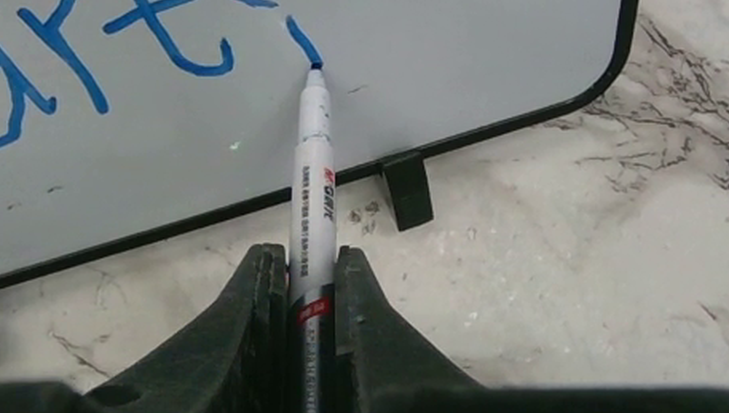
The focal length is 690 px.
Measure the surface at (460, 115) to the surface at (82, 40), straight line. No need to be exact.
Answer: 4 in.
For my depth test, please say which of the surface at (42, 311) and the surface at (214, 118) is the farther object.
Answer: The surface at (42, 311).
I'm wondering how far the surface at (136, 381) is from the surface at (214, 118). No need to be exact.
Answer: 5 in.
In this image, is the surface at (136, 381) over 4 in away from the camera? (yes/no)
Answer: No.
